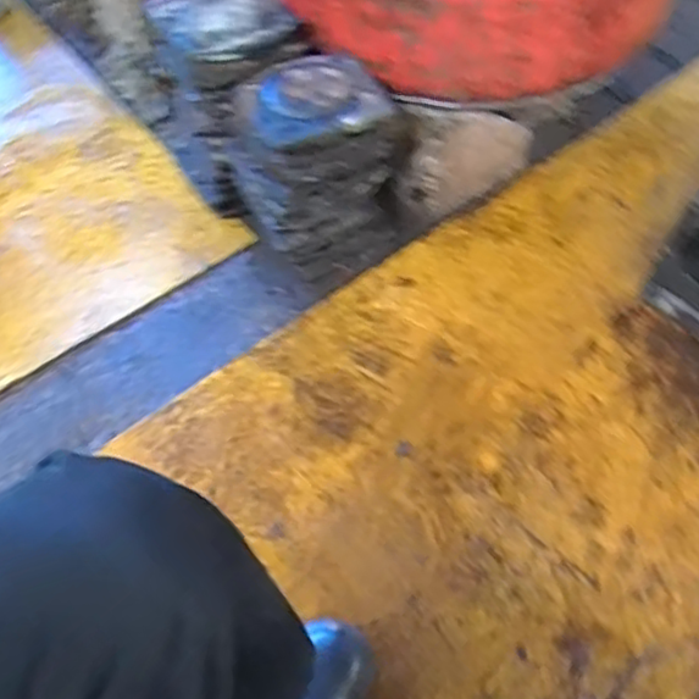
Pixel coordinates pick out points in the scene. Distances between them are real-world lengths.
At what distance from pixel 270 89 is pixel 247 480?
0.458m

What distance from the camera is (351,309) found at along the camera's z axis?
100.6 cm

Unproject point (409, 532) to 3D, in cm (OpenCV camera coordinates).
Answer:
(6.8, 20.7, 85.4)

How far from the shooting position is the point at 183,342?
99.2cm

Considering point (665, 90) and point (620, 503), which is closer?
point (620, 503)

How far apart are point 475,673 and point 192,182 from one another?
2.510 ft

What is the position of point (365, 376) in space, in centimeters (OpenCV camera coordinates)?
(2.0, 3.4, 95.7)

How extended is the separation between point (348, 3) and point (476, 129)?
9.87 inches

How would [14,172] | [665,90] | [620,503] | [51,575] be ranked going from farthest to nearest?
[665,90] → [14,172] → [620,503] → [51,575]

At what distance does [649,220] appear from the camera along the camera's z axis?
43.53 inches

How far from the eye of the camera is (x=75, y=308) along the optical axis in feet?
3.276

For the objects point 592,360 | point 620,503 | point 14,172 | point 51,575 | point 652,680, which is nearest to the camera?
point 51,575

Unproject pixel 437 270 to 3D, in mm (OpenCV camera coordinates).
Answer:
(122, -110, 1049)

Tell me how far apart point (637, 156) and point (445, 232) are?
1.135 feet

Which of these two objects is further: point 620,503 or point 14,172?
point 14,172

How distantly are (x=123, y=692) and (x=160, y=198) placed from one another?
2.937 ft

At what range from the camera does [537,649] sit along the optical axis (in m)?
0.779

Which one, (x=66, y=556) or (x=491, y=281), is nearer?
(x=66, y=556)

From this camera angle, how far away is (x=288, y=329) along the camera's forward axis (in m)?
0.989

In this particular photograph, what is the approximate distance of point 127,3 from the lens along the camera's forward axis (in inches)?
44.81

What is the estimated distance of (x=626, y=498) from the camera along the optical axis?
2.841ft

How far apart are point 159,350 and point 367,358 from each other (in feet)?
0.889

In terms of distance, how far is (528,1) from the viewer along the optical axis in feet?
2.696
